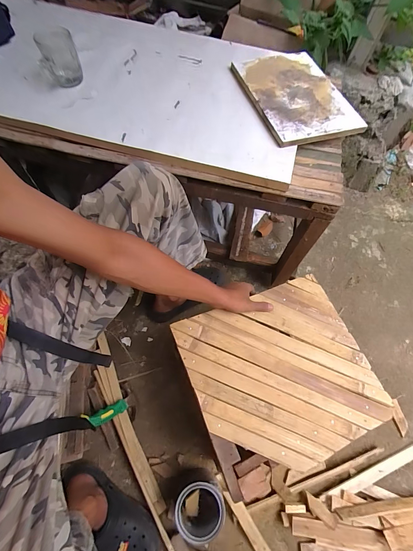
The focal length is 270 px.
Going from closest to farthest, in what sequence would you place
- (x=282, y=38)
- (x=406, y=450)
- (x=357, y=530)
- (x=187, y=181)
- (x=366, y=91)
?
1. (x=187, y=181)
2. (x=357, y=530)
3. (x=406, y=450)
4. (x=282, y=38)
5. (x=366, y=91)

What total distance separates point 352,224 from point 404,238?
225 millimetres

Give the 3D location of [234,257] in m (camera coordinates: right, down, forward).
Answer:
(0.093, -0.060, 0.911)

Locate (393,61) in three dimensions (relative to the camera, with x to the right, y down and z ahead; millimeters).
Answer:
(761, -870, 1110)

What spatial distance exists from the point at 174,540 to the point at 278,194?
0.83 m

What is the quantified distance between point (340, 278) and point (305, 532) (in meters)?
0.77

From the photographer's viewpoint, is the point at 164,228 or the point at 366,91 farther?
the point at 366,91

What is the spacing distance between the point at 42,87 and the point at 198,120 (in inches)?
14.74

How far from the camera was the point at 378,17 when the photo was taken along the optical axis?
2.986 feet

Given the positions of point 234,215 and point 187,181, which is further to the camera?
point 234,215

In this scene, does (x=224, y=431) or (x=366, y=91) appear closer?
(x=224, y=431)

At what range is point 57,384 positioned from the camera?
0.48 meters

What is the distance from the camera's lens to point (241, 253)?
0.92 meters

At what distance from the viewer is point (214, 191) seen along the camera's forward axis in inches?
23.74

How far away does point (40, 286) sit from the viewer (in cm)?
46.7

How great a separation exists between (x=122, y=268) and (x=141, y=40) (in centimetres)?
67.1

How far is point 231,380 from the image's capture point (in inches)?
22.04

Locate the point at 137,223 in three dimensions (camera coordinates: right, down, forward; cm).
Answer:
(-12.1, -9.2, 48.3)

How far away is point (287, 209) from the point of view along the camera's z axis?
1.986 feet

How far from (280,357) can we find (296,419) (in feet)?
0.40

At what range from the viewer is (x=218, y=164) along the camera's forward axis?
1.817 feet

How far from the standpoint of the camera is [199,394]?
1.784 ft

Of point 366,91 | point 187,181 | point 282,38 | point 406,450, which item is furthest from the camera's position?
point 366,91
